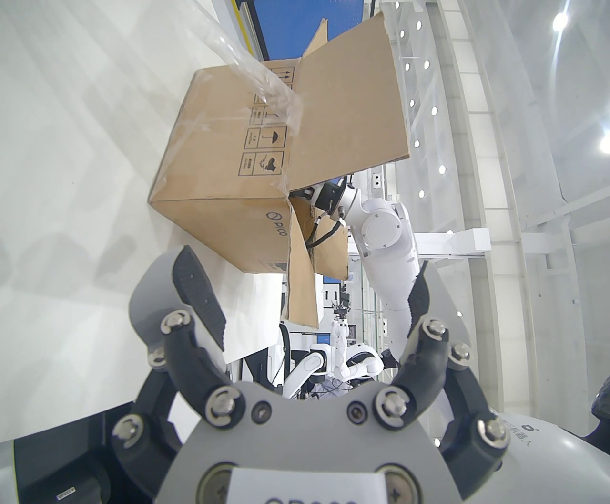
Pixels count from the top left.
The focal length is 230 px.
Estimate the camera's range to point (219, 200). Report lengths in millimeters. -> About 247 millimeters from the camera.
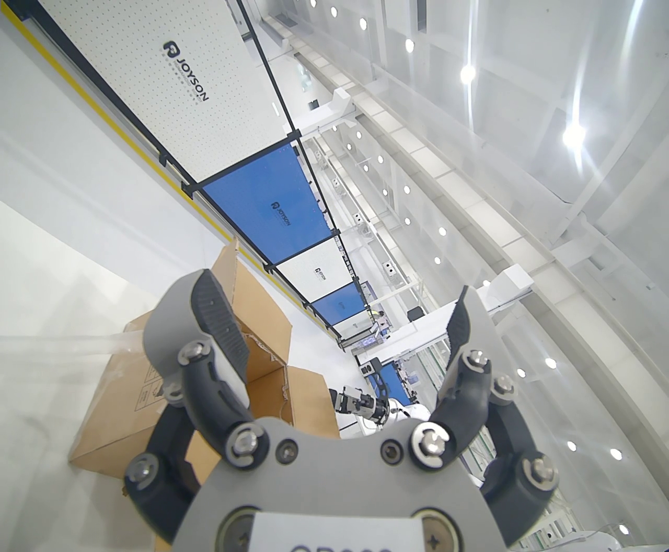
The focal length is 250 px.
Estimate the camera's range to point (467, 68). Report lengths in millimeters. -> About 7009 millimeters from the camera.
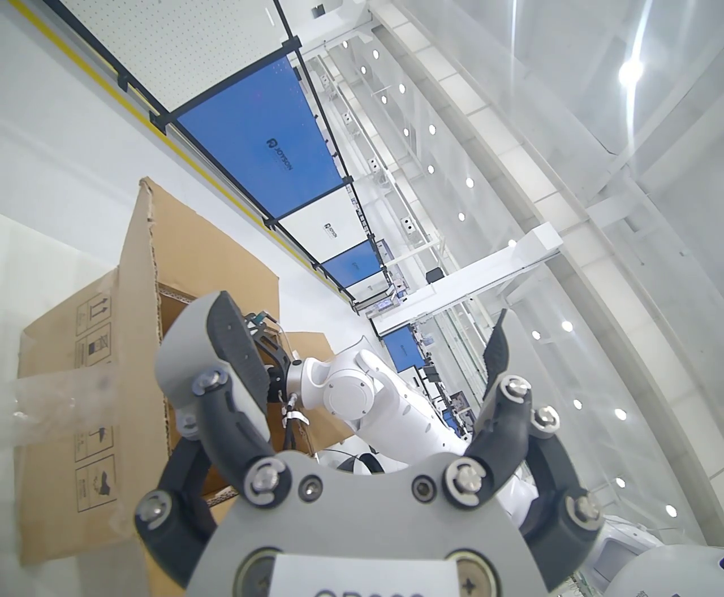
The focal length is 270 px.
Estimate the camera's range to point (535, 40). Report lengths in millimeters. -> About 6075 millimeters from the camera.
